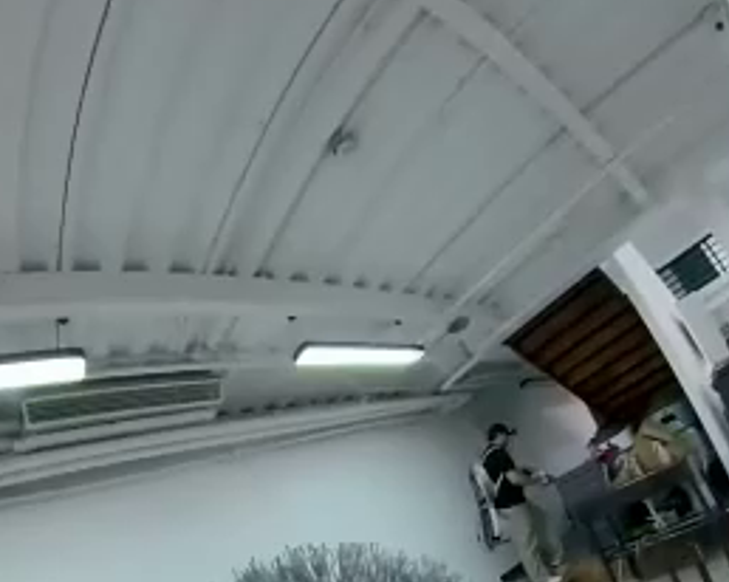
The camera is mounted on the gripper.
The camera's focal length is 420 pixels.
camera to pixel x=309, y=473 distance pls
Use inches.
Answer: Approx. 134.3 inches
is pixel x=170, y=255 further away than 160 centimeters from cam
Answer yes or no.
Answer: Yes
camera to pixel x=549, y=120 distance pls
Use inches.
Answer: Approx. 93.8 inches
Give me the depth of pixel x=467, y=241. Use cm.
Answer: Approx. 305.5 centimeters
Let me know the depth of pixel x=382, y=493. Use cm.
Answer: Approx. 359.2 centimeters
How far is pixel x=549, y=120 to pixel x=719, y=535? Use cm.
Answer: Approx. 290.6 centimeters
